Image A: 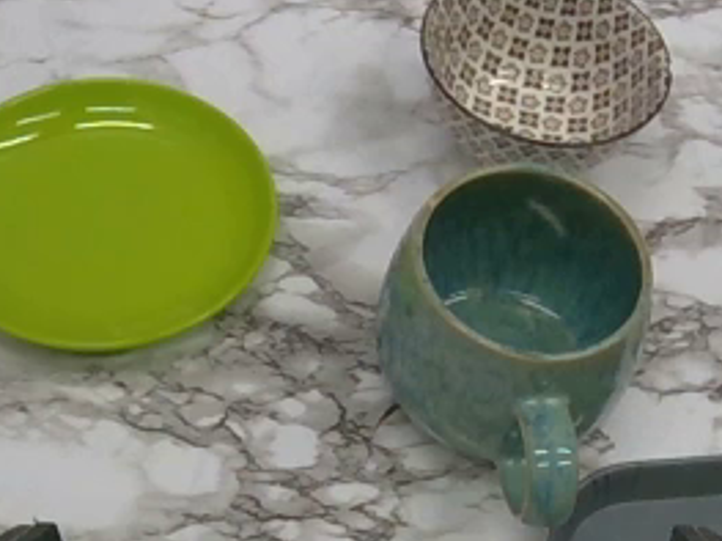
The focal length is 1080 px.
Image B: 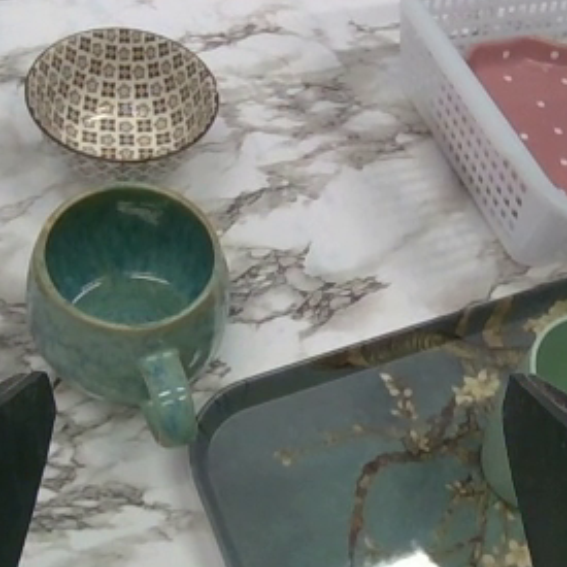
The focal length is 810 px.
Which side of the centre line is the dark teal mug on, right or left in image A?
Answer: right
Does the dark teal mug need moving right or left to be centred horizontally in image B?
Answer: right
